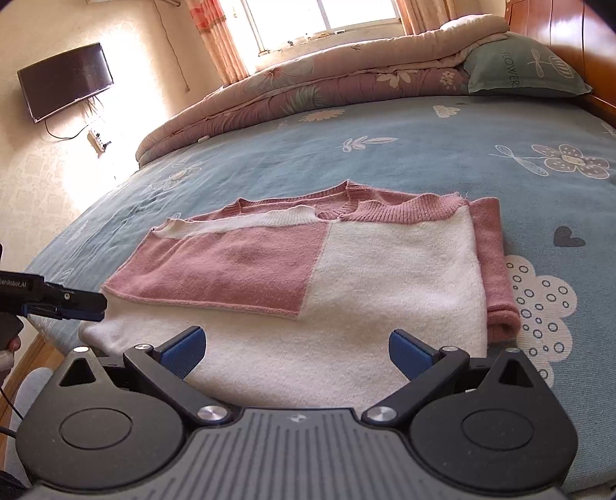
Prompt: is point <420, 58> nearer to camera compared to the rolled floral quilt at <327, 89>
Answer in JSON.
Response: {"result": true}

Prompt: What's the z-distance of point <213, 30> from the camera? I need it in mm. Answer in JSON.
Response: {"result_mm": 1897}

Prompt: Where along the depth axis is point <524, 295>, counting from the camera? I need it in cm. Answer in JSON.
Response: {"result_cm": 16.6}

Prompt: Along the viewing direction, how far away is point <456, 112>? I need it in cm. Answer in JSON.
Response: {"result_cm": 52.6}

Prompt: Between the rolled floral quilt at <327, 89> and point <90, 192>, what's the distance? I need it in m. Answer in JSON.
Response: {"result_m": 1.649}

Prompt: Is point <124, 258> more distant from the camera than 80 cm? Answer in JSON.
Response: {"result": false}

